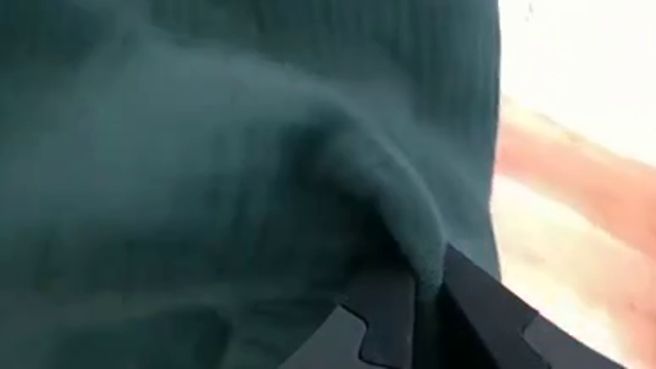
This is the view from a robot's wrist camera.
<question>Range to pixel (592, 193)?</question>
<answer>I'd say 0.237 m.</answer>
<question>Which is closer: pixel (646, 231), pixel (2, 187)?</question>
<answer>That would be pixel (2, 187).</answer>
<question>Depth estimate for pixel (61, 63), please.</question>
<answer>Somewhere near 0.138 m.</answer>
